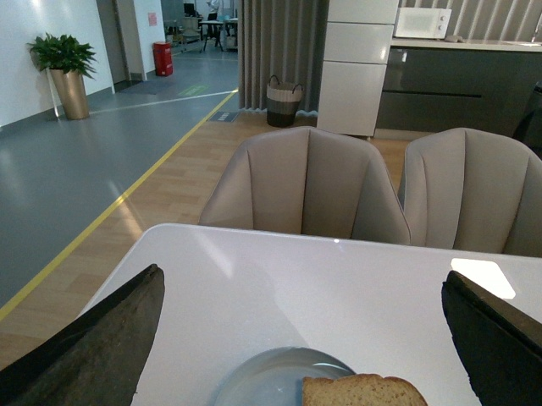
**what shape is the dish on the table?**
round

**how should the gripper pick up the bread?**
Grip it lightly by the crust edges so the soft slice doesn't get squashed or torn.

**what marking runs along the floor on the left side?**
a yellow line

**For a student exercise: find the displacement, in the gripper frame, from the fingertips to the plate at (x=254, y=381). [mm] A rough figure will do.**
29mm to the left / 334mm down / 181mm forward

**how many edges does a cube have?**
12

